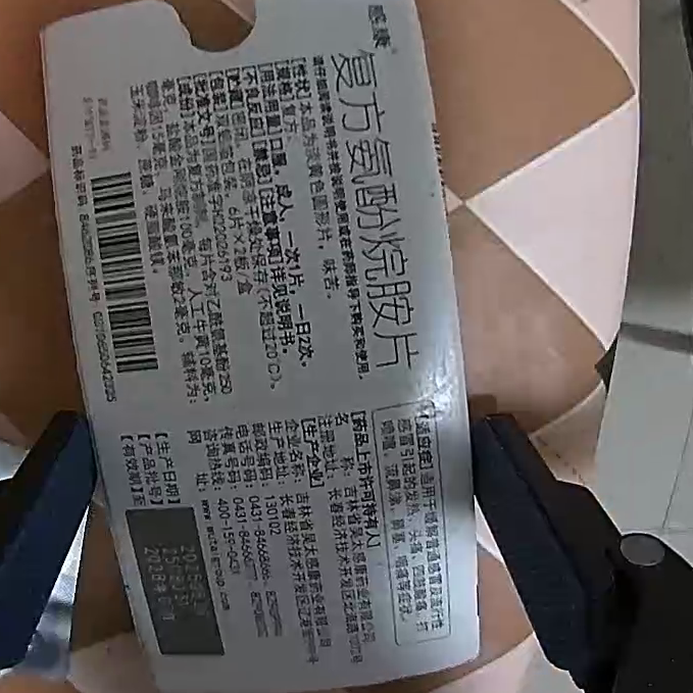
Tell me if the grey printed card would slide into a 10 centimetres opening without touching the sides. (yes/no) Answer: Yes
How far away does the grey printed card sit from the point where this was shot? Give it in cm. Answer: 10.2 centimetres
